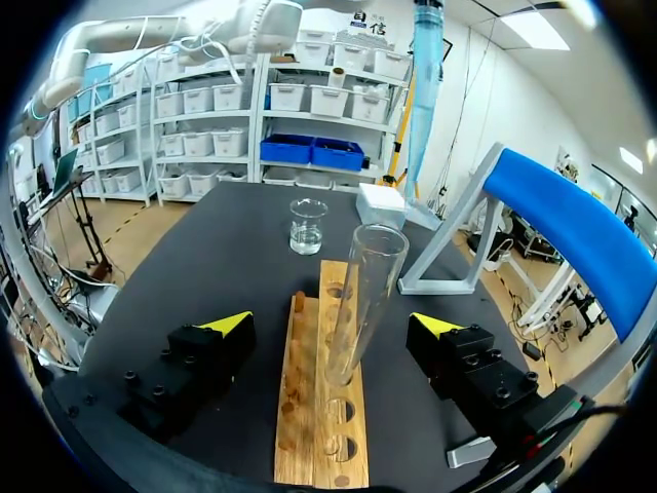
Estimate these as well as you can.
What is the distance between the camera and the spot at pixel column 229, row 117 in millimeters? Answer in a sentence.
Answer:
Relative to the camera, the spot at pixel column 229, row 117 sits at a depth of 1812 mm.
How far does the camera sit from the spot at pixel column 273, row 401 in millimeters? Answer in a sentence.
Answer:
Seen from the camera, the spot at pixel column 273, row 401 lies at a depth of 176 mm.
How far does the spot at pixel column 393, row 80 sit from the spot at pixel column 461, row 200 in millimeters? Answer in a sentence.
Answer:
distance from the spot at pixel column 461, row 200 to the spot at pixel column 393, row 80 is roughly 1611 mm
Depth reading at the spot at pixel column 401, row 324 in millimeters? Answer in a sentence.
Answer:
Seen from the camera, the spot at pixel column 401, row 324 lies at a depth of 287 mm.
